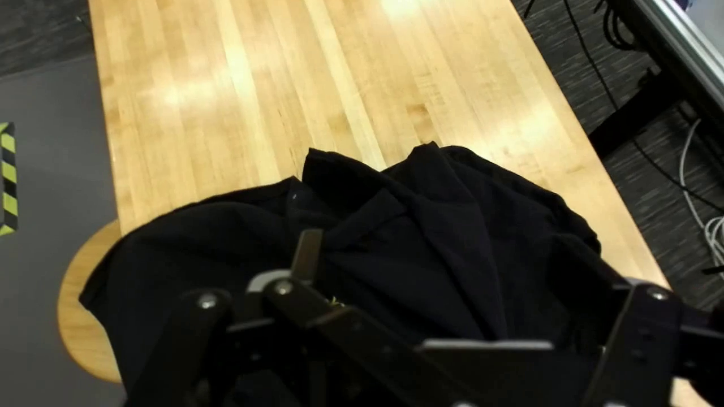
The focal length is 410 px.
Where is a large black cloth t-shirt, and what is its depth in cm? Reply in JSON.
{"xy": [443, 228], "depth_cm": 41.3}
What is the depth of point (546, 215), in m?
0.48
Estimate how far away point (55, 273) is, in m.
1.46
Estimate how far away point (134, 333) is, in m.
0.42
